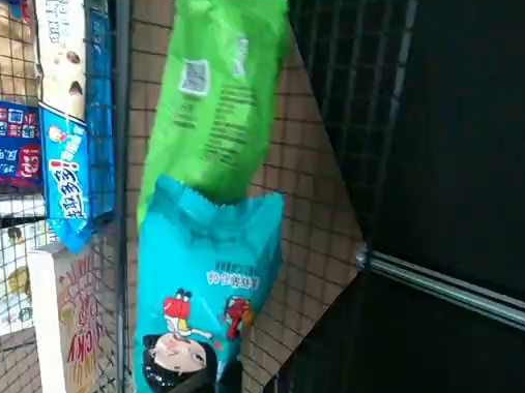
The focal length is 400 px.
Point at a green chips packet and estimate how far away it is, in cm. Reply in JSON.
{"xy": [230, 42], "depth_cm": 16.9}
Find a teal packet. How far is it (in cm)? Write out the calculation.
Location: (209, 257)
Edge pixels: (138, 288), (267, 295)
Size in the image = sqrt((267 - 138)^2 + (295 - 288)^2) = 129 px
Physical size ≈ 5.0 cm
Distance = focal length * physical size / size in the image = 400 * 5.0 / 129 = 15.5 cm
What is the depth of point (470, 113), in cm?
56.1
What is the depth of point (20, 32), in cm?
40.0
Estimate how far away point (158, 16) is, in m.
0.532
